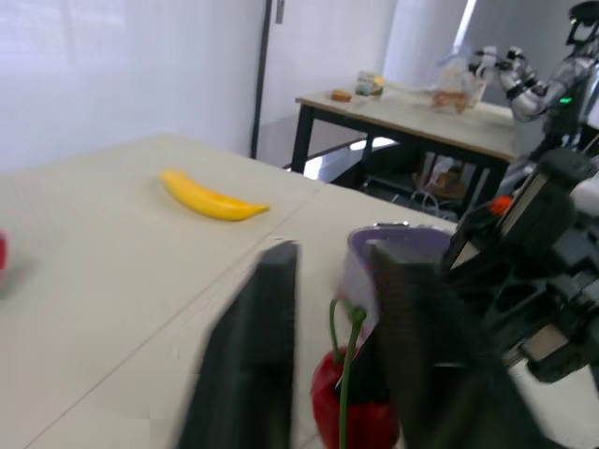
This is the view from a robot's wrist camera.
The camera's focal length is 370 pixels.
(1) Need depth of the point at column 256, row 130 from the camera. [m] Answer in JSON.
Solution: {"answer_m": 1.278}
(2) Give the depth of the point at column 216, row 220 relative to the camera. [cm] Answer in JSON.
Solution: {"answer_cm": 52.2}
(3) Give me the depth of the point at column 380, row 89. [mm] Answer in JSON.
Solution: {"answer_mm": 1600}
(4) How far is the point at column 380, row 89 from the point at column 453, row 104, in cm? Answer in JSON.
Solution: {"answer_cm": 31.2}
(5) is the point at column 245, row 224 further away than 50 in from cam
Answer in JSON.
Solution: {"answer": false}
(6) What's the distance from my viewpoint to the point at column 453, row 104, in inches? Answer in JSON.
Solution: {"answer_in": 60.0}
